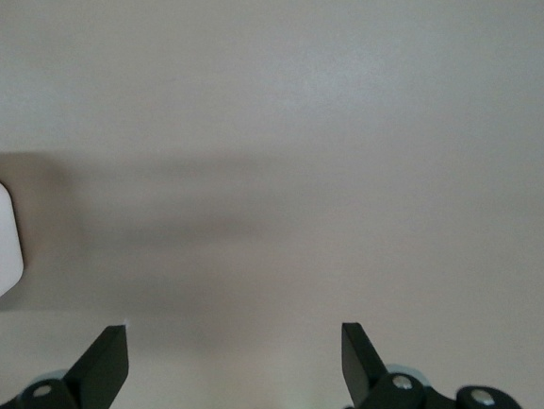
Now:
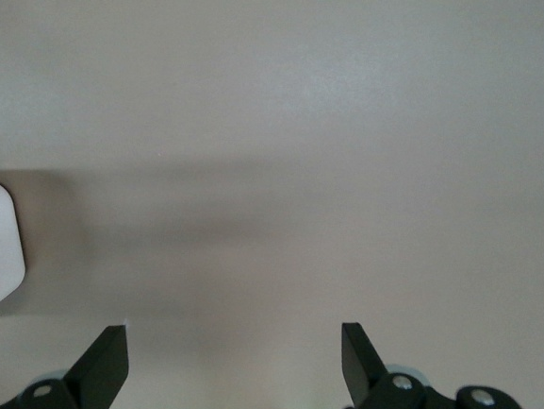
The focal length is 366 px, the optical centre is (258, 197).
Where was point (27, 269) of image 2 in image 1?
[26, 266]
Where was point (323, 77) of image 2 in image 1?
[324, 73]
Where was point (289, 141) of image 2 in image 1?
[290, 137]
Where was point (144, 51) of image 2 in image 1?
[143, 46]
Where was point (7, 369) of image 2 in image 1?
[5, 366]
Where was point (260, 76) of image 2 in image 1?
[260, 72]
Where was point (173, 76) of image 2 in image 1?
[172, 72]
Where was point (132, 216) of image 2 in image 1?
[131, 213]
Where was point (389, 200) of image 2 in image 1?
[390, 197]
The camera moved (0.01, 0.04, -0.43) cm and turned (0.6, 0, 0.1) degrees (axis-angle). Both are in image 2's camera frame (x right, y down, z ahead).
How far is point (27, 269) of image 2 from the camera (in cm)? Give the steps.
Match in image 1: (26, 266)
Lens distortion: small
Without the rotation = (26, 266) rotated by (-0.6, 0, -0.1) degrees = (26, 270)
Disparity in x = 26 − 27 = -1 px, too small to triangulate
Estimated depth ≈ 62.0 cm
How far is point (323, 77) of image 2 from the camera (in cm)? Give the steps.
Match in image 1: (324, 73)
Lens distortion: small
Without the rotation = (324, 73) rotated by (-0.6, 0, -0.1) degrees = (324, 77)
Disparity in x = 324 − 323 = 1 px, too small to triangulate
Estimated depth ≈ 53.4 cm
